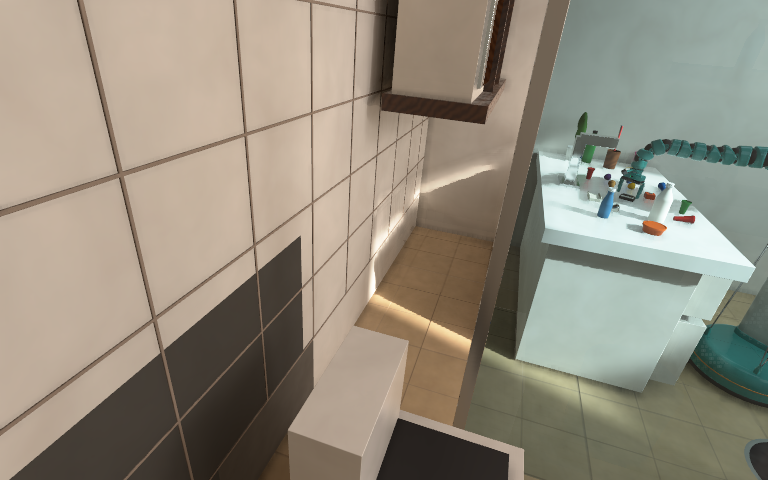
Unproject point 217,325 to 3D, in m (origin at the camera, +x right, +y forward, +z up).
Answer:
(-0.487, 1.180, -0.250)

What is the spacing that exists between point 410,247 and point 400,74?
6.244ft

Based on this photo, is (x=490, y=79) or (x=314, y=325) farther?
(x=490, y=79)

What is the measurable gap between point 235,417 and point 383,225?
5.391 ft

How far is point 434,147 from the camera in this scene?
11.813 ft

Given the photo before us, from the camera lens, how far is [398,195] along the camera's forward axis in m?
3.023

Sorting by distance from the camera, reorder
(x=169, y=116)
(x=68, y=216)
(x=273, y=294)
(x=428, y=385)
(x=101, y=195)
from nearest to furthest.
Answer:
(x=68, y=216)
(x=101, y=195)
(x=169, y=116)
(x=273, y=294)
(x=428, y=385)

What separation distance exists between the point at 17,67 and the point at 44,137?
10.3cm

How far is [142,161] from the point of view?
2.692 ft

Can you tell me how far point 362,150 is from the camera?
2.062 metres

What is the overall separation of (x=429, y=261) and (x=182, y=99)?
267.7 centimetres

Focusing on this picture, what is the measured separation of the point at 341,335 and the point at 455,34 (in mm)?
1677

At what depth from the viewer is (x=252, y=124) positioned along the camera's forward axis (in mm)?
1143

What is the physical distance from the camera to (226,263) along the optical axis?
116.1cm

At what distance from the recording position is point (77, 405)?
794mm

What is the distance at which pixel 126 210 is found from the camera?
2.652 feet

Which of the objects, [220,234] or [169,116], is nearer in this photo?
[169,116]

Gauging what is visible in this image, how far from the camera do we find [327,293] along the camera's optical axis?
2005 mm

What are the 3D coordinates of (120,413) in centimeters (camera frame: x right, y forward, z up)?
(-58.7, 90.0, -38.7)

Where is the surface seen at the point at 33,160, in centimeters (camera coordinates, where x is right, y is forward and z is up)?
(-54.7, 63.0, 12.4)

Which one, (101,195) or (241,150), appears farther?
(241,150)

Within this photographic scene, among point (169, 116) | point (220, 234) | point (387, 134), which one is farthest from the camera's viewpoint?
point (387, 134)

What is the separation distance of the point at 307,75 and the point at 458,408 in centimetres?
141.1
